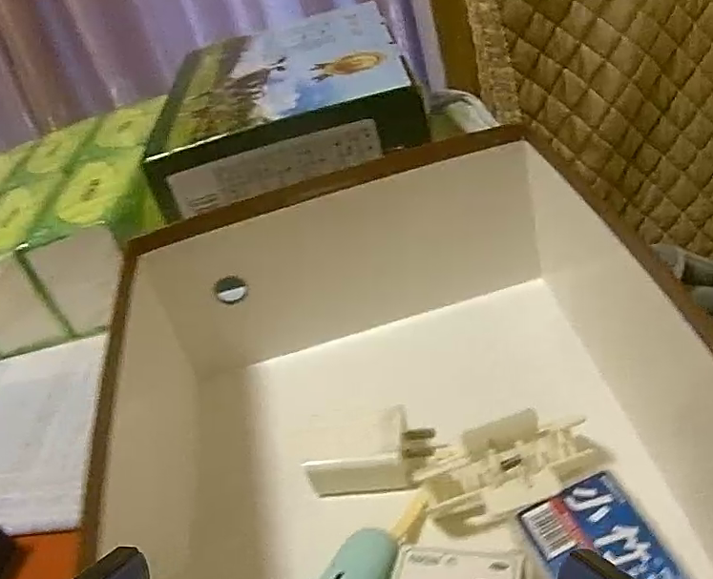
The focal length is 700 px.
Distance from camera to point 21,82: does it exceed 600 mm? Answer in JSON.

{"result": true}

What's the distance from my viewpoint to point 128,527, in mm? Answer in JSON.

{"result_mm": 270}

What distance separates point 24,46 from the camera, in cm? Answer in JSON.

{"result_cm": 140.0}

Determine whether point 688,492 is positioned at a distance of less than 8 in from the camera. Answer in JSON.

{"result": false}

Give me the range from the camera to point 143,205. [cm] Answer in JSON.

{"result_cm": 55.4}

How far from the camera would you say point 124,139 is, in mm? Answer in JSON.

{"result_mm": 630}

